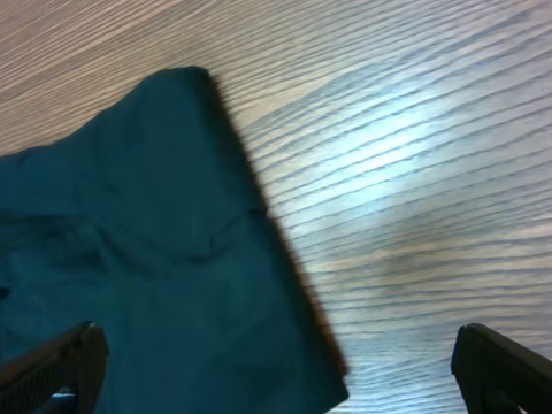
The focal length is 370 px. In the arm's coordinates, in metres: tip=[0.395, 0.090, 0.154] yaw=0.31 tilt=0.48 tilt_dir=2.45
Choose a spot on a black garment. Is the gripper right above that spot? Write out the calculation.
Black garment: pixel (105, 228)
Spot straight below the gripper: (346, 251)
Error right in the picture ≈ -0.187 m
Error up in the picture ≈ 0.010 m
Picture right, in the arm's axes = (cos(yaw), sin(yaw)) = (cos(0.31), sin(0.31)) = (0.952, 0.305)
Picture up, in the arm's axes = (-sin(yaw), cos(yaw)) = (-0.305, 0.952)
Move = error right × picture right + error up × picture up = -0.187 × (0.952, 0.305) + 0.010 × (-0.305, 0.952) = (-0.181, -0.048) m
Goal = tip + move = (0.395, 0.090) + (-0.181, -0.048) = (0.214, 0.042) m
Distance to move = √((-0.181)² + (-0.048)²) = 0.187 m
Lined up (within 0.02 m)? 0.187 ≥ 0.02, so no
